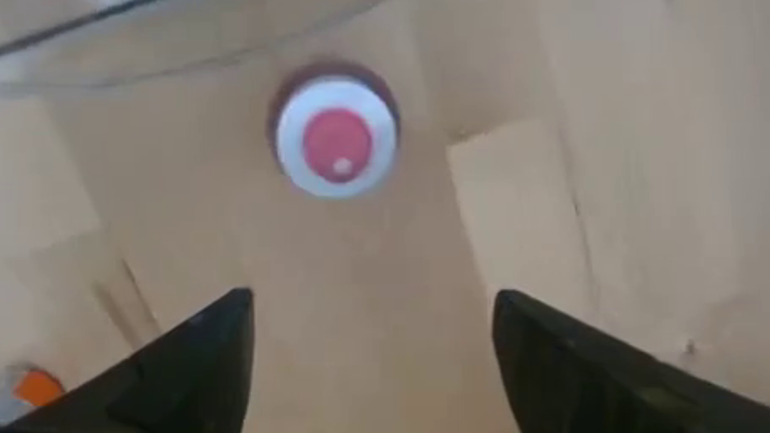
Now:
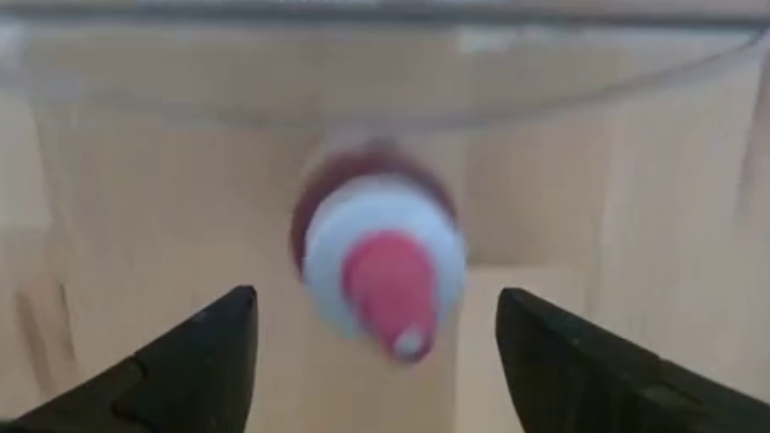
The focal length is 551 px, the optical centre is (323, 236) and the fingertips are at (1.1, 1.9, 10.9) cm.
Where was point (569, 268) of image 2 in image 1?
[536, 119]
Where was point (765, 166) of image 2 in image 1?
out of view
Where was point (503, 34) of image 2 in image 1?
out of view
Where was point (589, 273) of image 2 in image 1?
[555, 121]
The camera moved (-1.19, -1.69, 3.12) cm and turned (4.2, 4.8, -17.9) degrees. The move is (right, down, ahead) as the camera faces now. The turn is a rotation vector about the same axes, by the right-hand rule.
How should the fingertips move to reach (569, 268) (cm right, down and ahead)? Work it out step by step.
Same point in image 1: (536, 119)
Lens distortion: small
With the camera's turn undone = (536, 119) rotated by (-4.2, -4.8, 17.9) degrees = (502, 224)
Parallax in x = 502 - 569 = -67 px
Pixels from centre = 502 - 323 = 179 px
Depth = (focal length · move right - pixels from centre · move ahead) / parallax = (551 · (-1.19) - 179 · 3.12) / (-67) = (-655.69 - 558.48) / (-67) = -1214.17 / (-67) = 18.1 cm
Right of the camera = (x - centre x) · depth / focal length = (569 - 323) · 18.1 / 551 = 8.1 cm
Down from the camera = (y - centre y) · depth / focal length = (268 - 236) · 18.1 / 551 = 1.1 cm
Offset = (right, down, depth) - fingertips = (8.1, 1.1, 18.1) - (1.1, 1.9, 10.9) = (7.0, -0.8, 7.2) cm
If I closed now, would that point be between the fingertips? no
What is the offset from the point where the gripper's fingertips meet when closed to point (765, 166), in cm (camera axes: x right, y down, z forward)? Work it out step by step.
Same point in image 1: out of view, so can't triangulate
Depth ≈ 17.3 cm
Right of the camera ≈ 14.1 cm
Down from the camera ≈ -2.2 cm
Offset = (right, down, depth) - fingertips = (14.1, -2.2, 17.3) - (1.1, 1.9, 10.9) = (13.0, -4.1, 6.4) cm
If I closed now, would that point be between the fingertips? no
